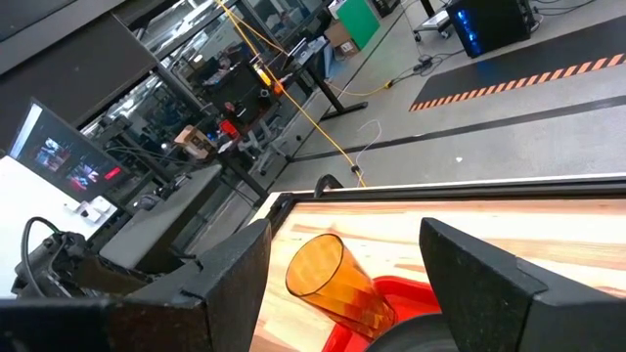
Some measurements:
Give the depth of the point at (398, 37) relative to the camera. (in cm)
around 425.7 centimetres
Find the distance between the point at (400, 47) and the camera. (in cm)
around 395.9 centimetres
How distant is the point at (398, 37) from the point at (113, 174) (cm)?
around 409.5 centimetres
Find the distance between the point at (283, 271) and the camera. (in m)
around 0.710 metres
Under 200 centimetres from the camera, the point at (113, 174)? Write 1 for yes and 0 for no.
1
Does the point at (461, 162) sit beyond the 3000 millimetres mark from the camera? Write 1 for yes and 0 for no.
0
